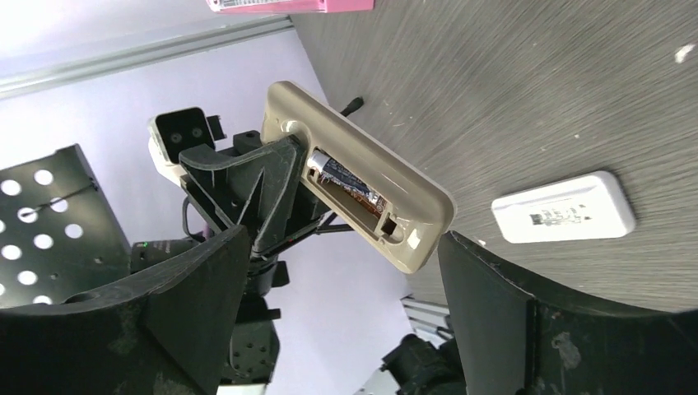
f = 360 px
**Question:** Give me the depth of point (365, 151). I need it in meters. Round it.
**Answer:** Depth: 0.17 m.

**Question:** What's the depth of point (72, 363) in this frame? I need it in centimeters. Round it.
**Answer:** It's roughly 6 cm from the lens.

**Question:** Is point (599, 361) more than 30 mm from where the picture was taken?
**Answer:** yes

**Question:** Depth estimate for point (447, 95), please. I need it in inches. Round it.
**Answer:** Roughly 16 in.

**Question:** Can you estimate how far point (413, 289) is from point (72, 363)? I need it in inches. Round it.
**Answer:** 28 in or so.

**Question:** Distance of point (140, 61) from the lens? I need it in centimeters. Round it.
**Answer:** 77 cm or so.

